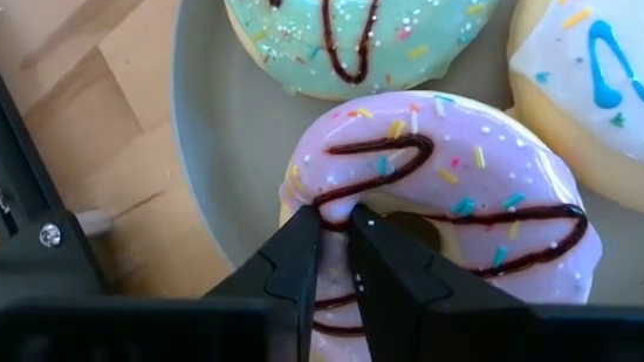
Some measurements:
**Question:** What would it take, sideways and vertically, for the arm to point at the pink donut @ x=470, y=169? A rough figure will do.
**Answer:** right 3 cm / up 2 cm

**Question:** What would it take, sideways and vertically, for the arm to point at the pale-green donut @ x=376, y=11? A rough figure will do.
**Answer:** right 1 cm / up 6 cm

**Question:** What would it take, sideways and vertically, for the arm to point at the cream donut @ x=598, y=70? A rough figure will do.
**Answer:** right 6 cm / up 4 cm

**Question:** What would it take, sideways and vertically, for the arm to point at the grey plate @ x=206, y=139? A rough figure will do.
**Answer:** left 4 cm / up 1 cm

**Question:** how far till the fingertips are even with the grey plate @ x=206, y=139
A rough figure will do.
**Answer:** 5 cm

